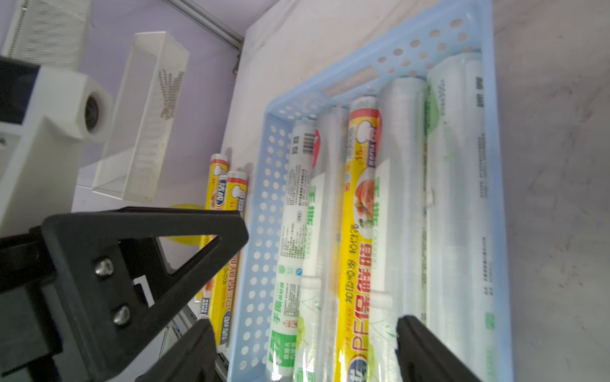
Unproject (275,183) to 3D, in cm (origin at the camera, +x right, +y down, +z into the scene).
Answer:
(-4.1, -1.0, 33.6)

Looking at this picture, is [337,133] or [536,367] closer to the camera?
[536,367]

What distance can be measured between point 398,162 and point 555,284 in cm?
13.2

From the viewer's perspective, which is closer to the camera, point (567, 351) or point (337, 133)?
point (567, 351)

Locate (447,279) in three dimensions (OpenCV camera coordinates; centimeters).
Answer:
(10.2, 5.9, 17.3)

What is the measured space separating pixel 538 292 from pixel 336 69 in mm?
240

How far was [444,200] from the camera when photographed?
0.185 metres

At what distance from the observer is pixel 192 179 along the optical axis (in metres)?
0.669

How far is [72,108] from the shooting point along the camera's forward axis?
12.6cm

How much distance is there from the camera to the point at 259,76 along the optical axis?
1.870ft

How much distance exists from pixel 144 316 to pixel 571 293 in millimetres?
253

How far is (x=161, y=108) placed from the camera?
0.517 m

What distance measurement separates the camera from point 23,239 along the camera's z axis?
101 millimetres

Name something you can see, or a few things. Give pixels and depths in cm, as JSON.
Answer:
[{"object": "light-blue basket", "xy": [262, 191], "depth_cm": 32.2}]

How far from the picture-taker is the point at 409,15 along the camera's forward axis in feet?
0.969

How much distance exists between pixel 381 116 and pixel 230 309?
1.335 feet

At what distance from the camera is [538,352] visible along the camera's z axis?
164 mm

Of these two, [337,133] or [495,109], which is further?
[337,133]
